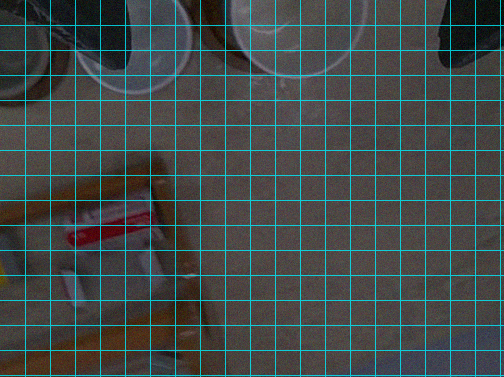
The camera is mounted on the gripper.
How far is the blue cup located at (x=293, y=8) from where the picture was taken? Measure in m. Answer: Around 0.386 metres
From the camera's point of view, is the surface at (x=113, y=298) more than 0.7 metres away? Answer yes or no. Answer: No
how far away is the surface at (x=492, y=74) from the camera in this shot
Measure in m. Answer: Around 0.460 metres
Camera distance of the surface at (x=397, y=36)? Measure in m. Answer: Around 0.428 metres
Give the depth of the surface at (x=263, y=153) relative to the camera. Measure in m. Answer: Around 0.447 metres
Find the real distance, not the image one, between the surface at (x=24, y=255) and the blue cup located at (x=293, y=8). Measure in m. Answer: Around 0.299 metres
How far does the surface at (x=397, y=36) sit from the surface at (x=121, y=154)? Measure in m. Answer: Around 0.251 metres
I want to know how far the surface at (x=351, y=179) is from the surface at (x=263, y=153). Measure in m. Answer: Around 0.089 metres
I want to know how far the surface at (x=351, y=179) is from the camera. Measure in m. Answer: Around 0.474 metres
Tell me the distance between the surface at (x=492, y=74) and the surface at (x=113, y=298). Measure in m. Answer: Around 0.392 metres
